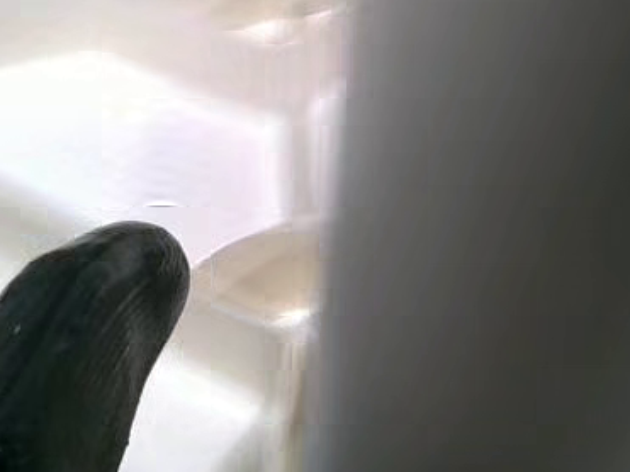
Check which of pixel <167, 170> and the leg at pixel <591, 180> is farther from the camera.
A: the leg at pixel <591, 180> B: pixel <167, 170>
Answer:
B
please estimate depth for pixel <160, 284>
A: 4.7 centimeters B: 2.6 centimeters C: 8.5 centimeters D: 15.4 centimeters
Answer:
C
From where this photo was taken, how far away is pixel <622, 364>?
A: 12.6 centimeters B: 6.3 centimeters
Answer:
B
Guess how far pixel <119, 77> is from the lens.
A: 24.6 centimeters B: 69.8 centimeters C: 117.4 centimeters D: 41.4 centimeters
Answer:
A
